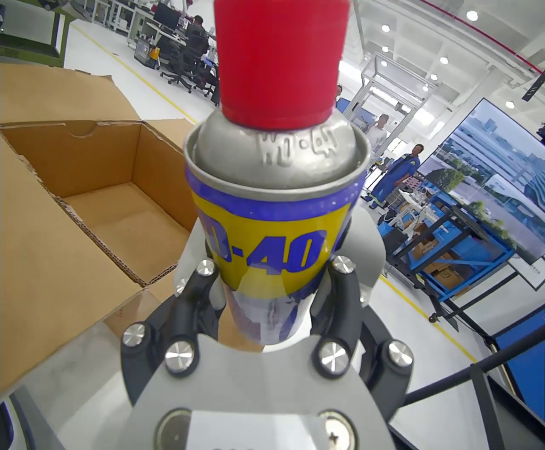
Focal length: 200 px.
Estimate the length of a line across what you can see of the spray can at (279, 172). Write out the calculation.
Real size ≈ 5.6 cm
Edges: (186, 172), (365, 172)
Size in pixels = 365 − 186 = 179 px
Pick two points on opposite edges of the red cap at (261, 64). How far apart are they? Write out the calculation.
Real size ≈ 3.1 cm
Edges: (219, 64), (338, 64)
Size in pixels = 338 − 219 = 119 px
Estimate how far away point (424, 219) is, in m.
2.54
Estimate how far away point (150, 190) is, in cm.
47.5
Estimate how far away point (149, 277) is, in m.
0.35
